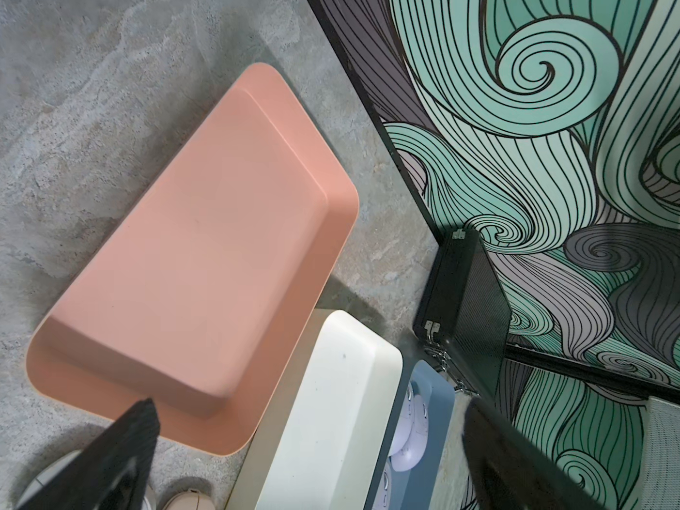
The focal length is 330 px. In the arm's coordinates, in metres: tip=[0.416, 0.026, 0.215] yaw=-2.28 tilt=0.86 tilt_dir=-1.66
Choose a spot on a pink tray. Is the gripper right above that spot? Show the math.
Pink tray: at (177, 319)
Spot straight below the gripper: (120, 295)
Error right in the image ≈ 0.043 m
Error up in the image ≈ -0.025 m
Image right, in the arm's axes = (cos(yaw), sin(yaw)) = (cos(-2.28), sin(-2.28)) = (-0.651, -0.759)
Image up, in the arm's axes = (-sin(yaw), cos(yaw)) = (0.759, -0.651)
Move = error right × image right + error up × image up = 0.043 × (-0.651, -0.759) + (-0.025) × (0.759, -0.651) = (-0.047, -0.016) m
Target = tip + move = (0.416, 0.026) + (-0.047, -0.016) = (0.369, 0.010) m
Length of the move = √((-0.047)² + (-0.016)²) = 0.050 m
Lined up (within 0.02 m)? 0.050 ≥ 0.02, so no
